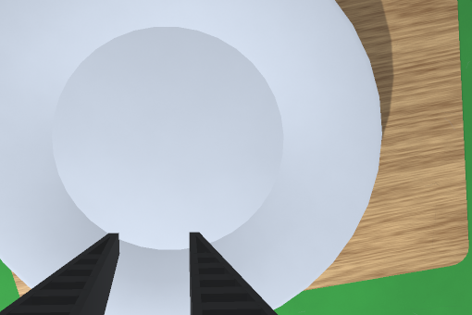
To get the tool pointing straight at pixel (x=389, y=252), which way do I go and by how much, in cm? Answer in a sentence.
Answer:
Getting the TCP in line with pixel (x=389, y=252) takes 14.9cm to the right and 7.2cm down.
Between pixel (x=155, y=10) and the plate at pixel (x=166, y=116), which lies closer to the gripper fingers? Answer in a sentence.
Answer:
For pixel (x=155, y=10) versus the plate, the item nearer the tool tip is the plate.
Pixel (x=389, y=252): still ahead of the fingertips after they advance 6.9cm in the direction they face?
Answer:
yes
